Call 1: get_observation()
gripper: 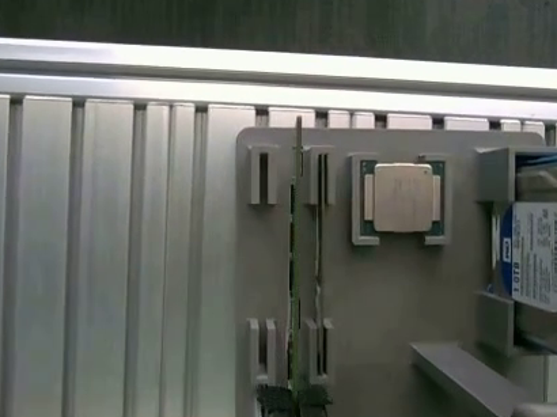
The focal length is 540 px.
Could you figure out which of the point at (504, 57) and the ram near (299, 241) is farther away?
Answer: The point at (504, 57).
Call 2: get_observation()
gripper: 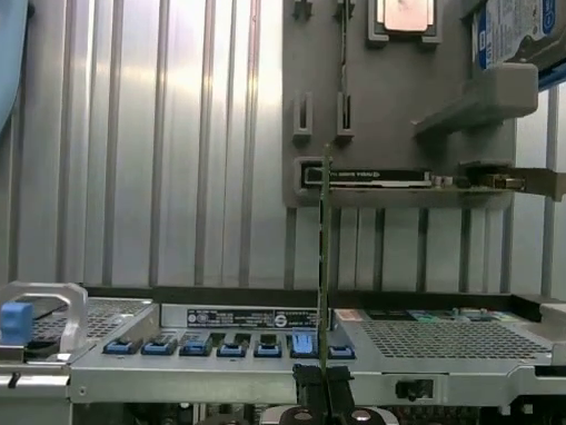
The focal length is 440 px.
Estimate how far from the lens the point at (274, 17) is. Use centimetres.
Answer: 38.9 cm.
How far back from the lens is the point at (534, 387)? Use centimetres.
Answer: 23.8 cm.
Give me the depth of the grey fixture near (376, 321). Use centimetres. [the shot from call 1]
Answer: 35.3 cm.
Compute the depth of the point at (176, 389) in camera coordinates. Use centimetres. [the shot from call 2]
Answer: 21.8 cm.
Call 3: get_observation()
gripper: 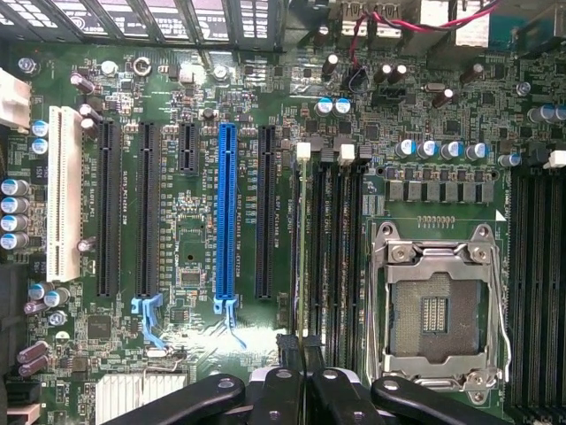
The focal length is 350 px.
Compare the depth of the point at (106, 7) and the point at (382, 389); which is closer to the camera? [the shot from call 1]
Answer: The point at (382, 389).
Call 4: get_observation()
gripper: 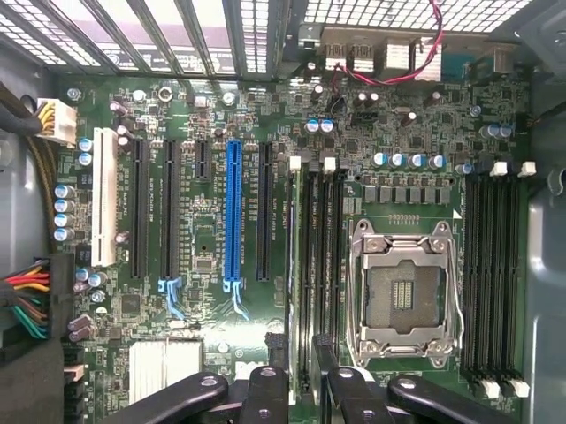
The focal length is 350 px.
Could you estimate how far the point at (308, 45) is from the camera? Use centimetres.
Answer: 21.2 cm.
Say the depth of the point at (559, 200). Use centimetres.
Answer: 22.7 cm.
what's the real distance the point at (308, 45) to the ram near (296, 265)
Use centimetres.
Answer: 14.0 cm.
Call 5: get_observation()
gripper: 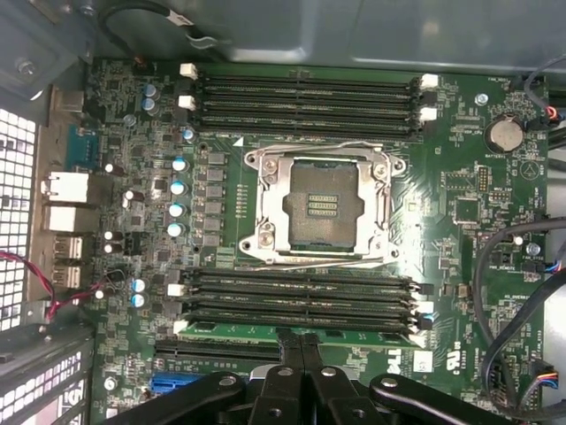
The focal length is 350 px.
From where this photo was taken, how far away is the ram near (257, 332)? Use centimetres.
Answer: 20.5 cm.
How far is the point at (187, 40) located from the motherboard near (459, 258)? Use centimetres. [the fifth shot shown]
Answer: 21.7 cm.
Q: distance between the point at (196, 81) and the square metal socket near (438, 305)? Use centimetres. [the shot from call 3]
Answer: 18.2 cm.
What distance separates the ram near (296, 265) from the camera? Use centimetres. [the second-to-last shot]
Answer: 23.4 cm.
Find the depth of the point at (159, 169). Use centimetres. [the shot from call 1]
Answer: 34.8 cm.
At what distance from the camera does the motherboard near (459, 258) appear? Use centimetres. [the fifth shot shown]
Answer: 22.2 cm.
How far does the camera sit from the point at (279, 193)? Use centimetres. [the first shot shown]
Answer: 34.6 cm.
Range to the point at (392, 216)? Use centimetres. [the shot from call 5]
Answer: 22.3 cm.
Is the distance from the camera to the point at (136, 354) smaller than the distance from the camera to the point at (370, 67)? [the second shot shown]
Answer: Yes.
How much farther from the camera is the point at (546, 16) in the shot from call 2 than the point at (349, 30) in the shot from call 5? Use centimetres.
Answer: 8.5 cm.
